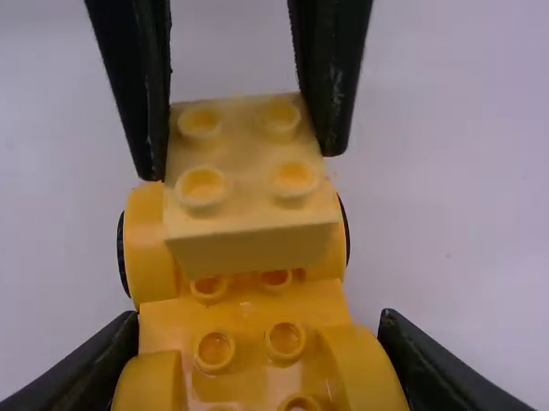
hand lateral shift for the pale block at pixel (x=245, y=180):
Left by 0.4 centimetres.
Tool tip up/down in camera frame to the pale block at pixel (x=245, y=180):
Up.
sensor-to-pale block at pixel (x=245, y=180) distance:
7.1 centimetres.
